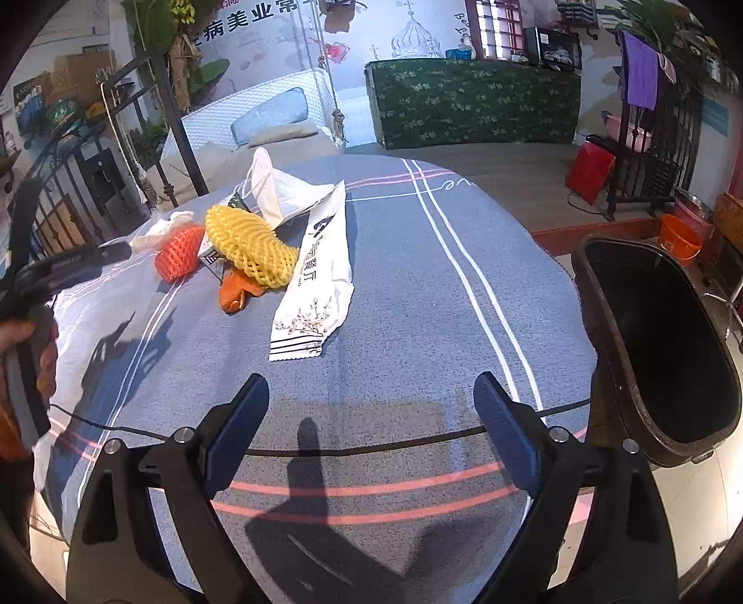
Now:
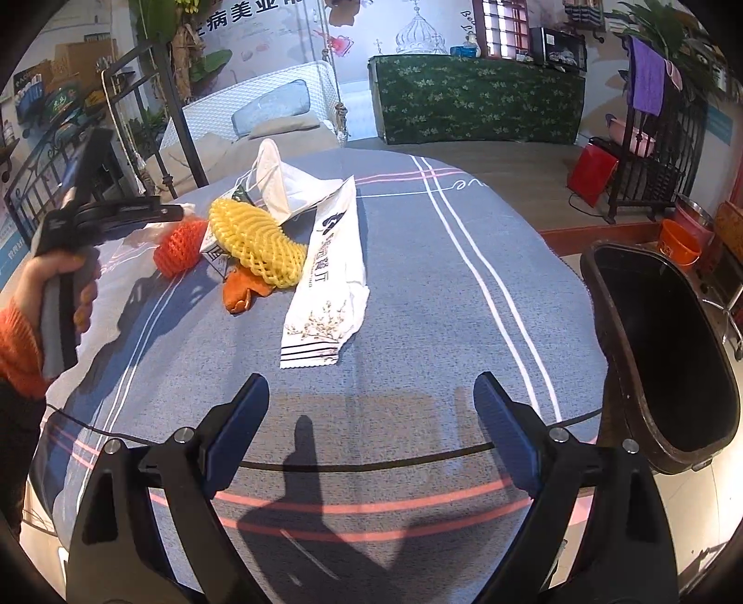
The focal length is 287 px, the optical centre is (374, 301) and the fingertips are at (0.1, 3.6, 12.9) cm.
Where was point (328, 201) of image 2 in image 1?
[319, 205]
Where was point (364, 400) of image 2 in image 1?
[344, 389]
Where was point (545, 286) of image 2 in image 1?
[528, 278]
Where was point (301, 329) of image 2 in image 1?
[289, 324]
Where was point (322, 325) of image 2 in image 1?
[309, 321]
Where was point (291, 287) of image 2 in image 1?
[283, 287]
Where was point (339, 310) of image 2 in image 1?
[325, 306]
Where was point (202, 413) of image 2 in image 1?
[199, 408]
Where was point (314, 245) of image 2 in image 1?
[305, 247]
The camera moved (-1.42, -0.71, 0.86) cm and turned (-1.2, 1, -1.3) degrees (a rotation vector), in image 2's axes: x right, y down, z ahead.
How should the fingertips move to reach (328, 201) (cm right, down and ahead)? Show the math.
Same point in image 1: (319, 205)
Lens distortion: small
Without the rotation = (319, 205) rotated by (1.2, -1, 1.3) degrees = (316, 197)
Shift in x = 316 - 328 = -12 px
Pixels from centre = 316 - 374 = -58 px
Depth = (focal length · move right - pixels from centre · move ahead) / shift = (287 · (-1.42) - (-58) · 0.86) / (-12) = (-407.54 - (-49.88)) / (-12) = -357.66 / (-12) = 29.8 cm
Right of the camera ≈ -5.0 cm
Down from the camera ≈ -11.0 cm
Offset = (right, down, depth) - fingertips = (-5.0, -11.0, 29.8) - (0.1, 3.6, 12.9) = (-5.1, -14.6, 16.9) cm
Between the fingers? no
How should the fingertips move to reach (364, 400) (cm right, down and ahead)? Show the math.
Same point in image 1: (344, 389)
Lens distortion: small
Without the rotation = (344, 389) rotated by (1.2, -1, 1.3) degrees = (337, 382)
Shift in x = 337 - 364 = -27 px
Pixels from centre = 337 - 374 = -37 px
Depth = (focal length · move right - pixels from centre · move ahead) / shift = (287 · (-1.42) - (-37) · 0.86) / (-27) = (-407.54 - (-31.82)) / (-27) = -375.72 / (-27) = 13.9 cm
Right of the camera ≈ -0.5 cm
Down from the camera ≈ 5.0 cm
Offset = (right, down, depth) - fingertips = (-0.5, 5.0, 13.9) - (0.1, 3.6, 12.9) = (-0.6, 1.4, 1.0) cm
Between the fingers? maybe
